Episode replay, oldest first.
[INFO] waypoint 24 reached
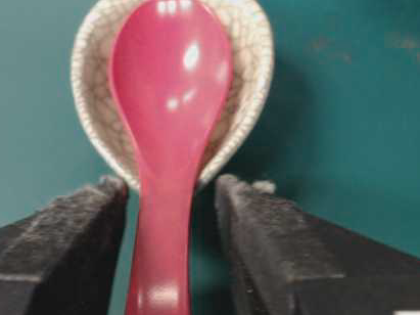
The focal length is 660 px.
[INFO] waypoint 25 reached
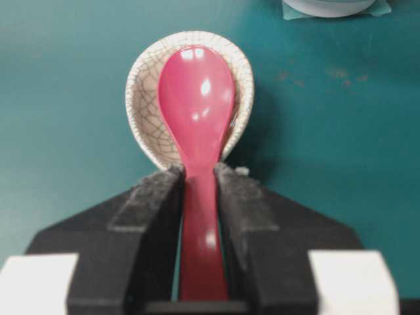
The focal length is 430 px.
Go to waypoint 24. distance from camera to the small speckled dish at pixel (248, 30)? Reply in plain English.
Estimated at 21.0 cm.
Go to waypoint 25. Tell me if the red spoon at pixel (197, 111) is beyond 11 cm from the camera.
yep
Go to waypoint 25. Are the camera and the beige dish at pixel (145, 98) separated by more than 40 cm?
nope
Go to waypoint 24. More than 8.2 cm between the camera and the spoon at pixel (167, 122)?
yep
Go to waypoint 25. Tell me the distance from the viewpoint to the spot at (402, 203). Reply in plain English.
About 19.4 cm from the camera.
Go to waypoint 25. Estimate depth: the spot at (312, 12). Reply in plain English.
About 25.3 cm from the camera.
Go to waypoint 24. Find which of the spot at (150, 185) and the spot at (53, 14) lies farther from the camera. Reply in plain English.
the spot at (53, 14)
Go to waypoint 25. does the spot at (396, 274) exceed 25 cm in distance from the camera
nope
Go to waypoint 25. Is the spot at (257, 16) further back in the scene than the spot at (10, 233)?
yep
